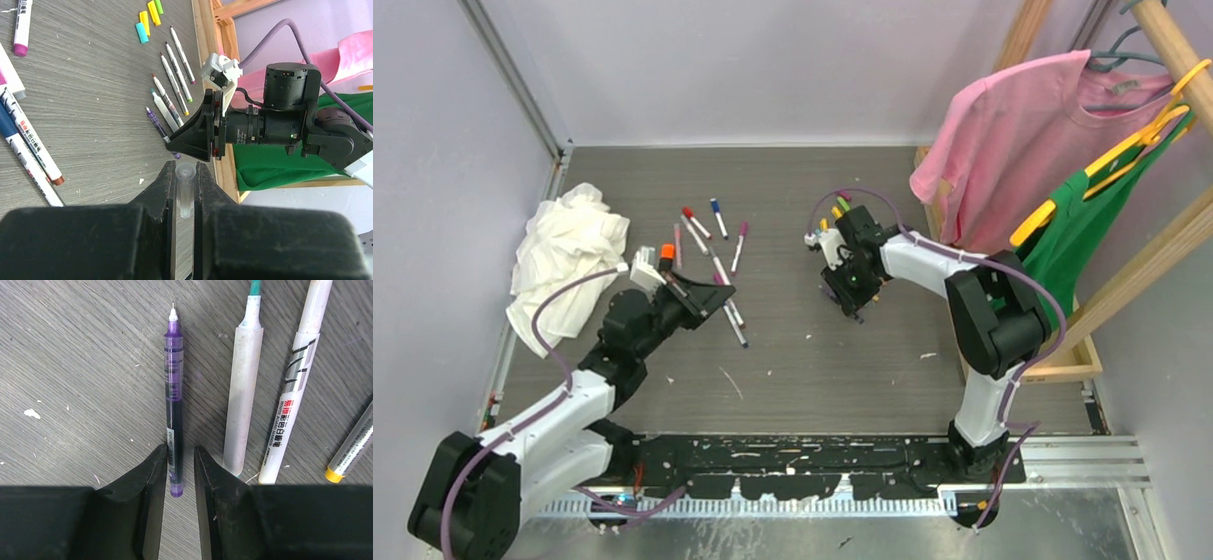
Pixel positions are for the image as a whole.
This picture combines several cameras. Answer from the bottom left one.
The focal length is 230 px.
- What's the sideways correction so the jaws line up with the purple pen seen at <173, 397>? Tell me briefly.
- About 3 millimeters left, I think.
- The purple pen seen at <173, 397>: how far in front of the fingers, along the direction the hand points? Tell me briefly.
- Around 7 millimeters to go.
